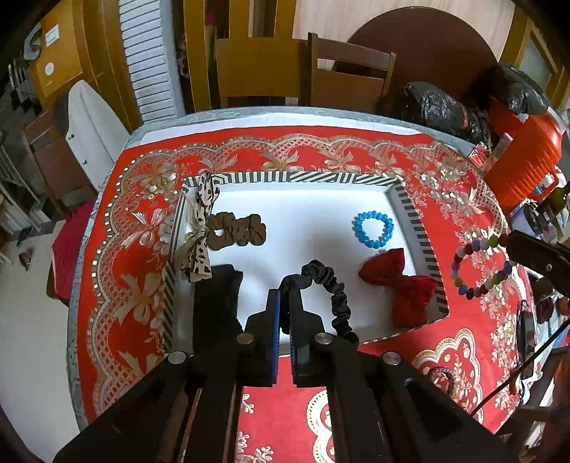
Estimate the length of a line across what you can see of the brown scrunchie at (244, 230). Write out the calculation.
Physical size ≈ 7.0 cm
Opposite edges: (208, 232), (265, 225)
Size in the image = √((265 − 208)² + (232 − 225)²) = 57 px
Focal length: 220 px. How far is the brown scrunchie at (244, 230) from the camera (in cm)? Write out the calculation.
Distance = focal length × physical size / size in the image = 220 × 7.0 / 57 = 27.0 cm
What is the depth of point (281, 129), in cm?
41.2
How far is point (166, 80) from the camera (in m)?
0.655
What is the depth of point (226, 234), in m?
0.260
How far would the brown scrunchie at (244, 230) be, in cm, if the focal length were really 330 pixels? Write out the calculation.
Distance = focal length × physical size / size in the image = 330 × 7.0 / 57 = 40.5 cm
